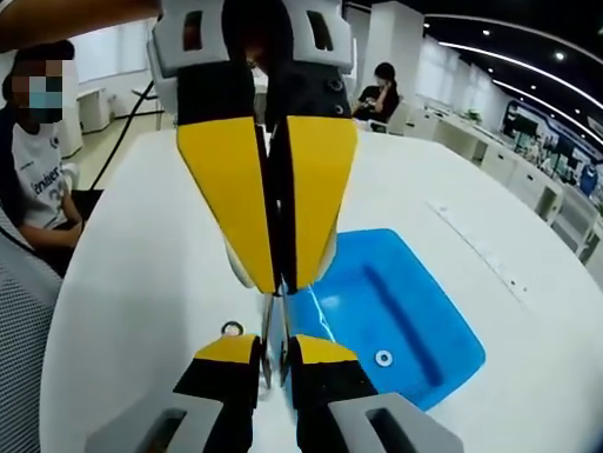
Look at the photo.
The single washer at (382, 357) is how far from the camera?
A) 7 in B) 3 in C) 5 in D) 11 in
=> A
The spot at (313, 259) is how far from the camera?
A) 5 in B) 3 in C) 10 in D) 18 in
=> B
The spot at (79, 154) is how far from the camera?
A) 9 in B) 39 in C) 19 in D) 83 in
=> D
